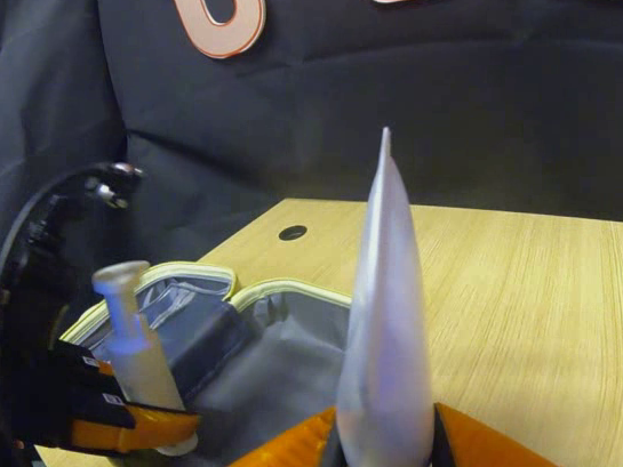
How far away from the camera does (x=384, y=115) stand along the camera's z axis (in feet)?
1.760

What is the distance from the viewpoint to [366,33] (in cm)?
44.8

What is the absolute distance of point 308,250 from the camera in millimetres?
624

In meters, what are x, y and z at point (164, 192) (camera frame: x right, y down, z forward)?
(-0.387, -0.122, 0.898)

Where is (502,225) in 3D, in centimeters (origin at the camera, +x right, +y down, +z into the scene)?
(29.7, -1.7, 51.8)

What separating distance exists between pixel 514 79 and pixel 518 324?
1.147 feet

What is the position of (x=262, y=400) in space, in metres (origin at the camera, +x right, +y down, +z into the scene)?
(-0.058, 0.193, 0.342)

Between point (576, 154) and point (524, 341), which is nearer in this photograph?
point (524, 341)

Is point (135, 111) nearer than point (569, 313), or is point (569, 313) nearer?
point (569, 313)

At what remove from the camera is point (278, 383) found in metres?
0.359

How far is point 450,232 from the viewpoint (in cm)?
54.3

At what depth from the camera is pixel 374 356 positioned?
3.86 inches

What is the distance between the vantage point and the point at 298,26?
0.491 meters

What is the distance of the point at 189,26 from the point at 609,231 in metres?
0.867

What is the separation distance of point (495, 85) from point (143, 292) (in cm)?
60.9

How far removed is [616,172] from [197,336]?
0.594 metres

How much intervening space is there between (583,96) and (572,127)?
0.055 m

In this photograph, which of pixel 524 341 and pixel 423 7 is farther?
pixel 423 7

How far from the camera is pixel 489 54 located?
14.80 inches

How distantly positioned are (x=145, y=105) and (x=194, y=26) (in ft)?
1.016

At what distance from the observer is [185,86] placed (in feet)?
2.332

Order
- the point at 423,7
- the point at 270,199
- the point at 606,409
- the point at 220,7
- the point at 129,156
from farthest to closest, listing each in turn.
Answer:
the point at 129,156, the point at 270,199, the point at 220,7, the point at 423,7, the point at 606,409

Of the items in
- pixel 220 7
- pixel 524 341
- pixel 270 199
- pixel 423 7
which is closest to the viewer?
pixel 524 341
